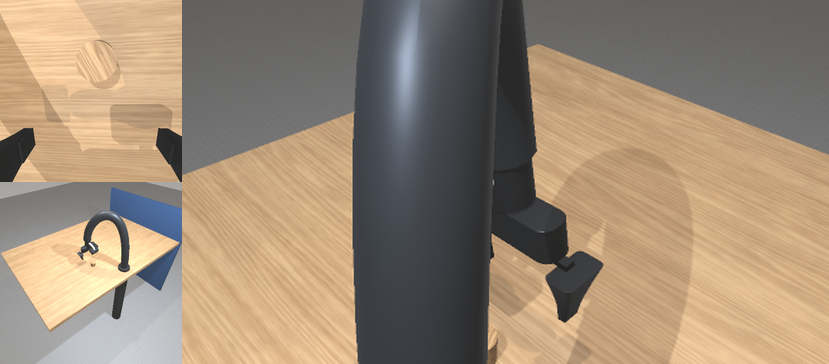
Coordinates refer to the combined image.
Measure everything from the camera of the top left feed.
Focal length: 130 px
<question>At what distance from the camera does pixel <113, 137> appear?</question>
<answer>It's roughly 0.185 m from the lens.</answer>
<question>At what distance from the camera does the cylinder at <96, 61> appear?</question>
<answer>It's roughly 0.118 m from the lens.</answer>
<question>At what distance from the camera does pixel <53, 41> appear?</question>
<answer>It's roughly 0.144 m from the lens.</answer>
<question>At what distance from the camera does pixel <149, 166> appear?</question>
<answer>It's roughly 0.198 m from the lens.</answer>
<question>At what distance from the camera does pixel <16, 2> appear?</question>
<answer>It's roughly 0.134 m from the lens.</answer>
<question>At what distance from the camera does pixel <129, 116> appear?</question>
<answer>It's roughly 0.169 m from the lens.</answer>
